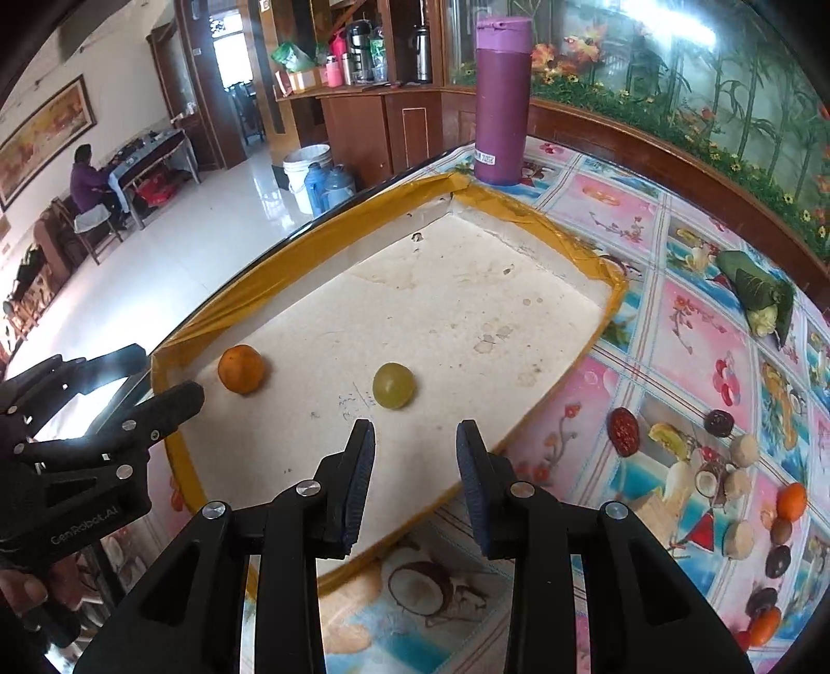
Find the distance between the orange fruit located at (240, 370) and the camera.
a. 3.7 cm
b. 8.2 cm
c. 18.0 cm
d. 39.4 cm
c. 18.0 cm
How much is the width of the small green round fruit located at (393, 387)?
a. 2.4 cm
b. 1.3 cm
a. 2.4 cm
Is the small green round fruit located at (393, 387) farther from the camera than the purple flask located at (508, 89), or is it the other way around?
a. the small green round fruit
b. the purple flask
b. the purple flask
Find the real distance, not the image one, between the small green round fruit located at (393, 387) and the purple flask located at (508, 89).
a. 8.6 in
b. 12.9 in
b. 12.9 in
